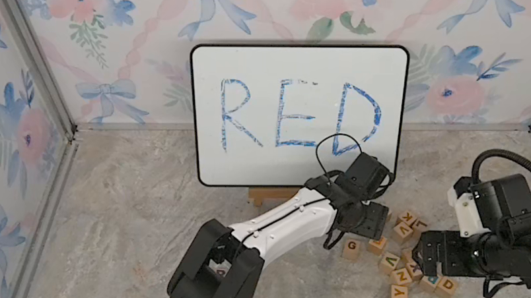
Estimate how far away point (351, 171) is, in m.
0.811
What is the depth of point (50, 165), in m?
1.207
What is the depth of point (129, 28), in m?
1.055
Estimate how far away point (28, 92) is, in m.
1.101
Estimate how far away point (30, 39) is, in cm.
104.2
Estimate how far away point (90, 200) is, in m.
1.096
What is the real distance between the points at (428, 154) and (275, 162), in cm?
41.0
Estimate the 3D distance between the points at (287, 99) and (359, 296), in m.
0.409
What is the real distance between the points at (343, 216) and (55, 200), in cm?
71.0
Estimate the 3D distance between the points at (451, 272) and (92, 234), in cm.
71.9
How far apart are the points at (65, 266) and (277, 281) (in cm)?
42.7
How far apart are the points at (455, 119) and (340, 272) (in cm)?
55.7
